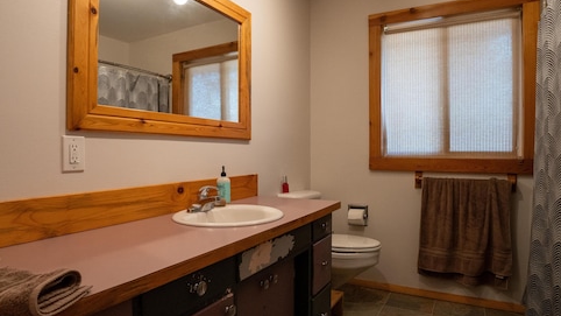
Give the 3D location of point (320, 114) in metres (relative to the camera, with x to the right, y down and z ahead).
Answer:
(0.35, -0.37, 2.83)

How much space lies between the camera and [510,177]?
2189 mm

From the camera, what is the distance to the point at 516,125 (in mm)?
2193

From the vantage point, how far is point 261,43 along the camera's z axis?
221cm

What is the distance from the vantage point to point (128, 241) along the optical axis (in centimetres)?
103

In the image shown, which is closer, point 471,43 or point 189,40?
point 189,40

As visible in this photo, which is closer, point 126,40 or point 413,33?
point 126,40

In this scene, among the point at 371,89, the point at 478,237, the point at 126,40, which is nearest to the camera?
the point at 126,40

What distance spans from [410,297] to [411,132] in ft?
4.05

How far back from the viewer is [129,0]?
1.39 meters

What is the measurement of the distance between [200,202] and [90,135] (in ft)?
1.92

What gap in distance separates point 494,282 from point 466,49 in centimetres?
163

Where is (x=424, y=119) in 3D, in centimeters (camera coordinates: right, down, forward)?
(108, -29, 245)

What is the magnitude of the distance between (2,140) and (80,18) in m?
0.49

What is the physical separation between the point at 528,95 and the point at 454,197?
82 cm

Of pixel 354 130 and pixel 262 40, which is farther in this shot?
pixel 354 130

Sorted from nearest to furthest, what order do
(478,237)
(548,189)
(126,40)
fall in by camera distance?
1. (126,40)
2. (548,189)
3. (478,237)

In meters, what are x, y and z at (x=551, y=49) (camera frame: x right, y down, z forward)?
(1.43, -0.57, 1.71)

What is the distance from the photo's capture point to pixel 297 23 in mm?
2656

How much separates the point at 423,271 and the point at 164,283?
214cm

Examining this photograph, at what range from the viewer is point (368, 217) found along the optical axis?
8.65ft

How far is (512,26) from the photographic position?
7.23 feet

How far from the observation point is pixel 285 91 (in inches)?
98.2
